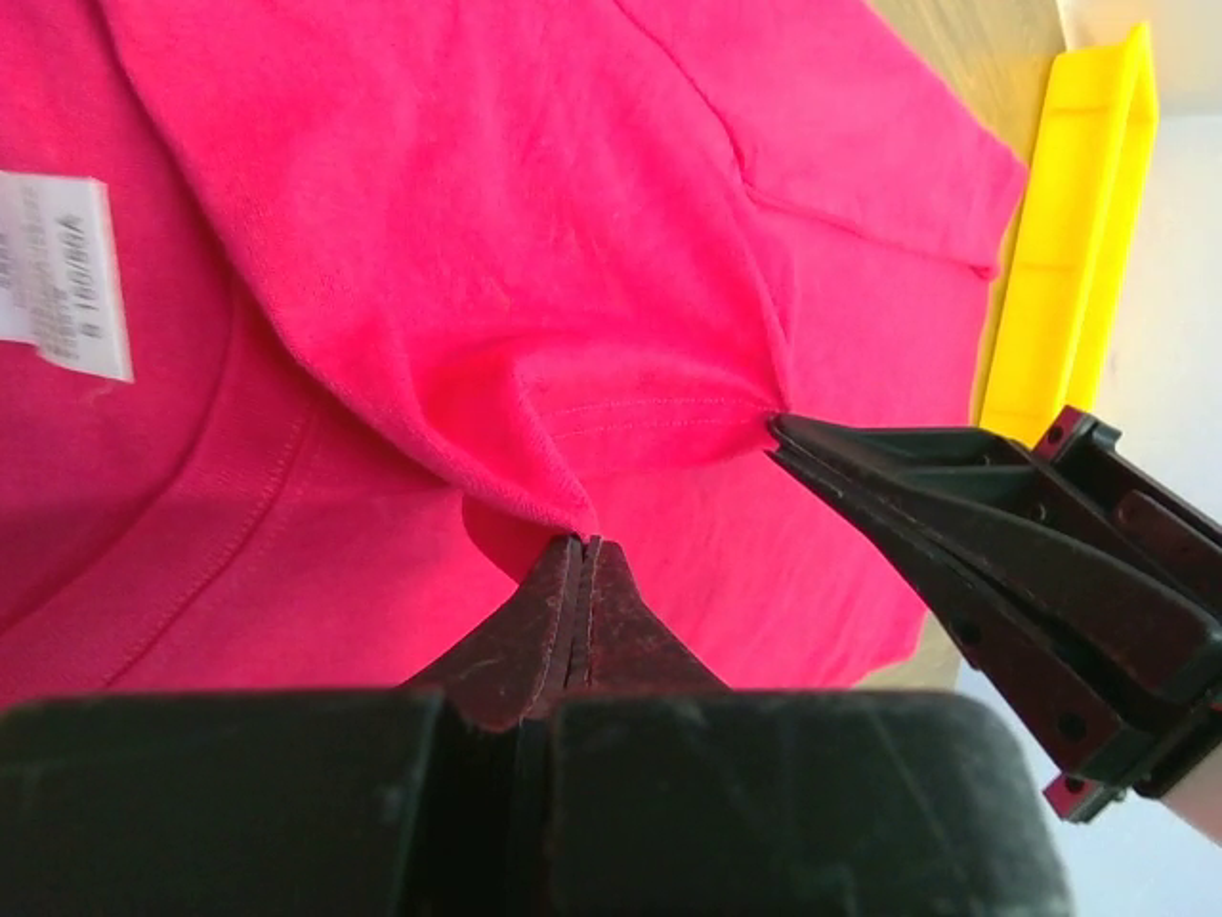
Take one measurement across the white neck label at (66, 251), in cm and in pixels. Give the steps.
Actual size ≈ 2.5 cm
Opposite edges: (66, 178), (66, 367)
Size in pixels = 367 - 178 = 189 px
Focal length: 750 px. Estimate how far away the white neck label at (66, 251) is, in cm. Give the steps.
Distance from the camera = focal length × actual size / size in pixels = 750 × 2.5 / 189 = 9.9 cm
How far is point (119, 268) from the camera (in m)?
0.12
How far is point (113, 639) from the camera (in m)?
0.14
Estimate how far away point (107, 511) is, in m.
0.13
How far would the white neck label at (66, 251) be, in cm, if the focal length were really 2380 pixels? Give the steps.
Distance from the camera = focal length × actual size / size in pixels = 2380 × 2.5 / 189 = 31.5 cm
